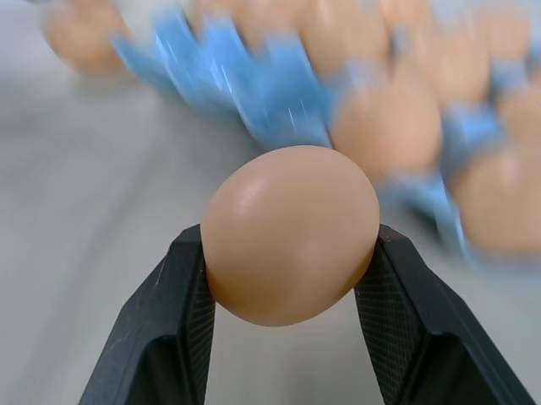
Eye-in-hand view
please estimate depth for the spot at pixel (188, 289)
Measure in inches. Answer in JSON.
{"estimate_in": 2.4}
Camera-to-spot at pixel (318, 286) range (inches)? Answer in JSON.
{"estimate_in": 2.7}
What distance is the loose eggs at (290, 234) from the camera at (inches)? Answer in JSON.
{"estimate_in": 2.7}
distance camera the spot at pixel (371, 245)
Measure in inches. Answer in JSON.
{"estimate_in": 2.9}
